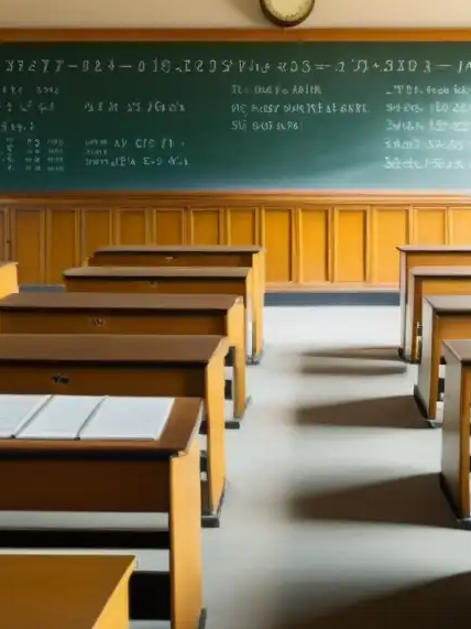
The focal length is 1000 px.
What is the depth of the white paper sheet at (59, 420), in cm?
198.1
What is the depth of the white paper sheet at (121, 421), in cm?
197.7
